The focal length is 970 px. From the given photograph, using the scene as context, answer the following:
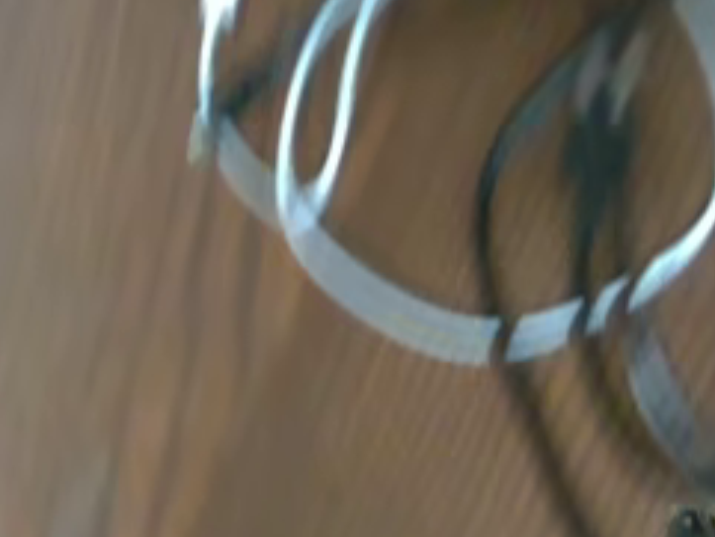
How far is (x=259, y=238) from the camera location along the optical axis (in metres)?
0.30

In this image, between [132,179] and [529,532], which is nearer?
[529,532]

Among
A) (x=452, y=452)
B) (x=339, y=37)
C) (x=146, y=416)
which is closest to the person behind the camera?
(x=452, y=452)

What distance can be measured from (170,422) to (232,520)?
0.130 ft

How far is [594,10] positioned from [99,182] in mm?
183

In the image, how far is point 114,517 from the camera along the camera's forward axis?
0.33 m

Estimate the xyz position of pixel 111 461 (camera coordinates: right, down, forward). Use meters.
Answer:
(-0.087, 0.068, 0.334)

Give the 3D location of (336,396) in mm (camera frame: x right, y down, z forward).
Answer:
(-7, 37, 283)

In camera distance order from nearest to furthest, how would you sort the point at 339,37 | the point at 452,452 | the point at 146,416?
the point at 452,452, the point at 339,37, the point at 146,416

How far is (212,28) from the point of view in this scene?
30.9 centimetres

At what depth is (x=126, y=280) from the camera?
0.33 metres

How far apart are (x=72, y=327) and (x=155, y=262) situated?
0.158ft

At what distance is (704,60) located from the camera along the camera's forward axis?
0.23 metres

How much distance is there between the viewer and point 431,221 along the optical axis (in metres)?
0.27

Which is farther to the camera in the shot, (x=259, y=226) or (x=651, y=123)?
(x=259, y=226)

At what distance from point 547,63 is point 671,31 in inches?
1.23

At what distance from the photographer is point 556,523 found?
246 millimetres

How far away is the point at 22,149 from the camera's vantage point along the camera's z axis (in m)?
0.36

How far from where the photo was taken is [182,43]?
12.53 inches

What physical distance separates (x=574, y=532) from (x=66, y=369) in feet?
0.64

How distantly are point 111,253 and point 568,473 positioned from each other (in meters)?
0.18

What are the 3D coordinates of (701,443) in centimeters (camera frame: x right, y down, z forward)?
(7.9, 4.1, 22.7)

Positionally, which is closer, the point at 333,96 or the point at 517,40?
the point at 517,40
